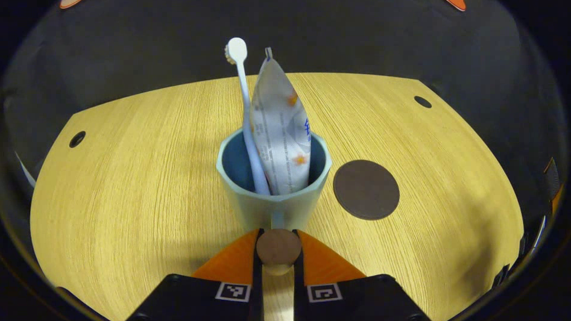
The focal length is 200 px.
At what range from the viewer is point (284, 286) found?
0.511 ft

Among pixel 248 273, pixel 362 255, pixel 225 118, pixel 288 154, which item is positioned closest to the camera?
pixel 248 273

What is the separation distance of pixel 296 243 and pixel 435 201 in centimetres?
24.4

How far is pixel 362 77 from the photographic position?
46.0 centimetres

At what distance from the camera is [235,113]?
1.041 feet

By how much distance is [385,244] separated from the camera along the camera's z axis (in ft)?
0.599

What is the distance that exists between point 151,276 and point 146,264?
17 millimetres

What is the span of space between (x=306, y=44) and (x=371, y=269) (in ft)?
1.583

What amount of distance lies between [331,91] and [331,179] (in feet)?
0.813

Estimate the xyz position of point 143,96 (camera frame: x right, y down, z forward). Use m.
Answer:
(-0.346, -0.174, 0.355)

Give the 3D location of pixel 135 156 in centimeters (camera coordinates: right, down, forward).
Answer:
(-23.3, -0.3, 23.7)

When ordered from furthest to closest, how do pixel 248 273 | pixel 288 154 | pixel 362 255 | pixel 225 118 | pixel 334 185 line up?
pixel 225 118, pixel 334 185, pixel 362 255, pixel 288 154, pixel 248 273

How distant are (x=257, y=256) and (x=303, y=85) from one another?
1.296 ft

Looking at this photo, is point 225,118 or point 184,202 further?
point 225,118

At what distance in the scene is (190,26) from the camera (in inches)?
10.37

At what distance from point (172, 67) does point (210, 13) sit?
0.167 m

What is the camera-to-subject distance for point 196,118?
301 millimetres

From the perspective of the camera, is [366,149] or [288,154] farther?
[366,149]

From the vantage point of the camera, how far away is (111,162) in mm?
223

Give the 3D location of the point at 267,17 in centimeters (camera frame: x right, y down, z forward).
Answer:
(-3.3, -32.9, 28.7)

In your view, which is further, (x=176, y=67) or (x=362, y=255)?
(x=176, y=67)

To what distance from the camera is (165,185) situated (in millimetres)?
213

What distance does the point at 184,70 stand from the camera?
357mm
